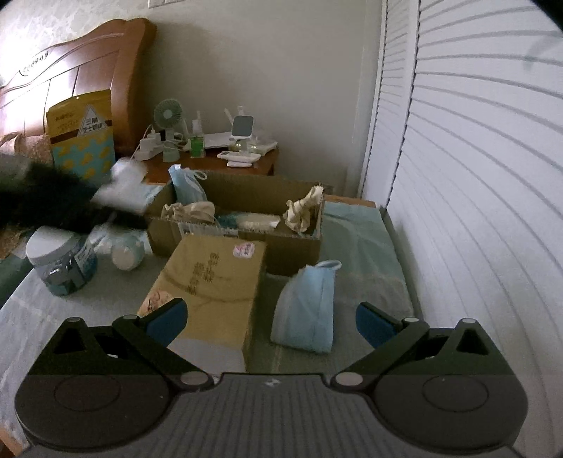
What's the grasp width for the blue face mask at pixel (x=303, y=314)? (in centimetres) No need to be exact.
5 centimeters
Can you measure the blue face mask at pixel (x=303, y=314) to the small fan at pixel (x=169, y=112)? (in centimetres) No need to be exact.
77 centimeters
